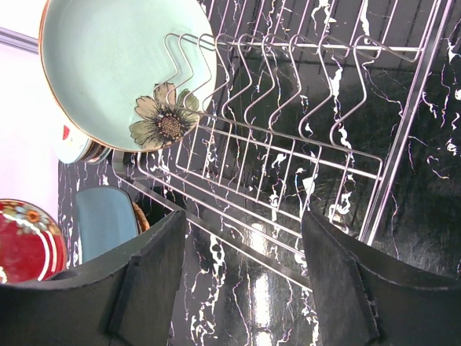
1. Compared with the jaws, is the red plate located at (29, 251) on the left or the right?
Left.
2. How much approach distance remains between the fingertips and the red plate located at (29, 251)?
Roughly 4.3 inches.
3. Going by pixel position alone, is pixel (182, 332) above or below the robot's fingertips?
Below.
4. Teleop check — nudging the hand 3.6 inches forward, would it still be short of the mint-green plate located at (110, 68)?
Yes.
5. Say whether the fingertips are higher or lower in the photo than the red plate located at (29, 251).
Higher.
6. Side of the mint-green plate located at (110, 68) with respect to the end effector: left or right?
Left.
